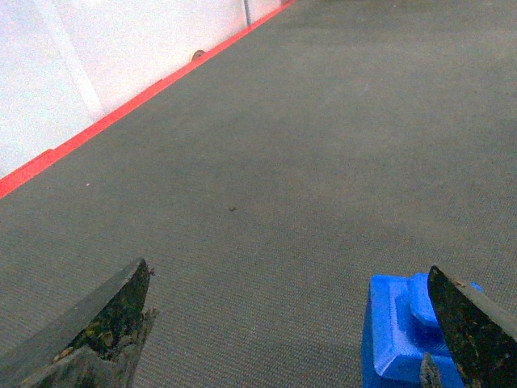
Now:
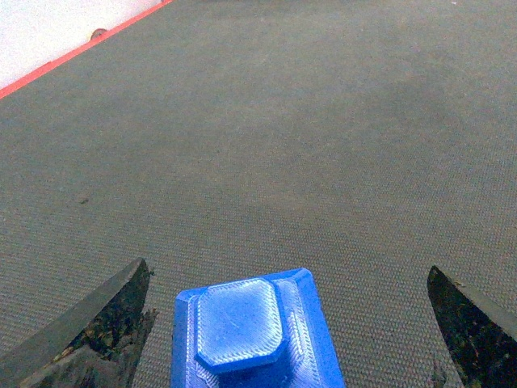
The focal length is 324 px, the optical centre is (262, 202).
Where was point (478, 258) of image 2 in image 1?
out of view
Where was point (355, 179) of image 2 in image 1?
[484, 210]
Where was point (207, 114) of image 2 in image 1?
[324, 138]
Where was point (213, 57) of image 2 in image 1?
[316, 83]
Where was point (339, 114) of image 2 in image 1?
[455, 147]
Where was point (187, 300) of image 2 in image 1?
moved
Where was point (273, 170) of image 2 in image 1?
[402, 195]
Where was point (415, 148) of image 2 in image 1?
out of view
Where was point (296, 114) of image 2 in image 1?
[411, 144]
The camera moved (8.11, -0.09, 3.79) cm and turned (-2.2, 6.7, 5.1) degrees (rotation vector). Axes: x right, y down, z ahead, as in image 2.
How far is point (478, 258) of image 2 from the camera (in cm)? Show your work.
In image 1: out of view, so can't triangulate
Estimated depth ≈ 18.2 cm
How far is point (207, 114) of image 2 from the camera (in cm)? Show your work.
In image 1: (324, 138)
Lens distortion: small
Without the rotation = (324, 138) rotated by (2.2, -6.7, -5.1) degrees = (279, 122)
Disparity in x = 279 − 207 = 72 px
Pixels from centre = 279 − 262 = 17 px
Depth = (focal length × move right − pixels from centre × move ahead) ÷ disparity = (324 × 8.11 − 17 × 3.79) ÷ 72 = (2627.64 − 64.43) ÷ 72 = 2563.21 ÷ 72 = 35.6 cm
